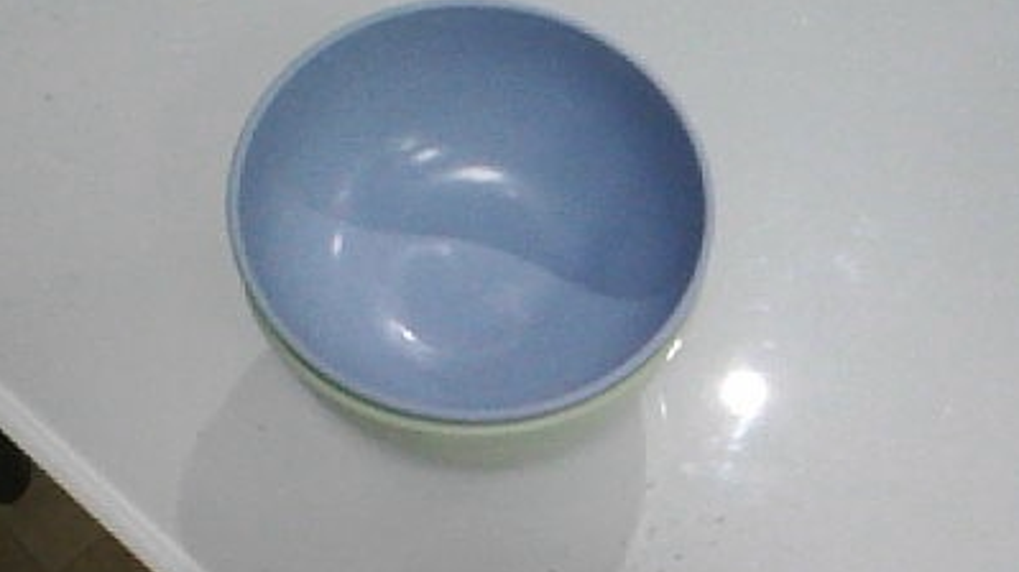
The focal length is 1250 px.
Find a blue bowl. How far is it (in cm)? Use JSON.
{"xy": [468, 190], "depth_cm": 40.7}
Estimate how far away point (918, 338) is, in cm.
41.5
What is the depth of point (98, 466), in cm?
38.9
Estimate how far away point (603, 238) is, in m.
0.399
